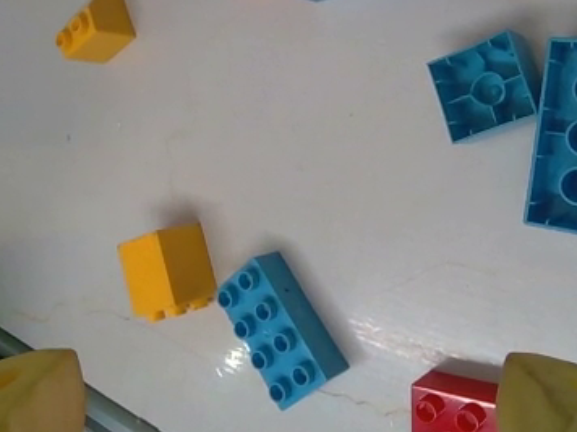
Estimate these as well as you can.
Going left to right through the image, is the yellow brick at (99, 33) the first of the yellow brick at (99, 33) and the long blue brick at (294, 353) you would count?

yes

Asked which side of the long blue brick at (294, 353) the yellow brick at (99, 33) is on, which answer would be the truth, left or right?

left

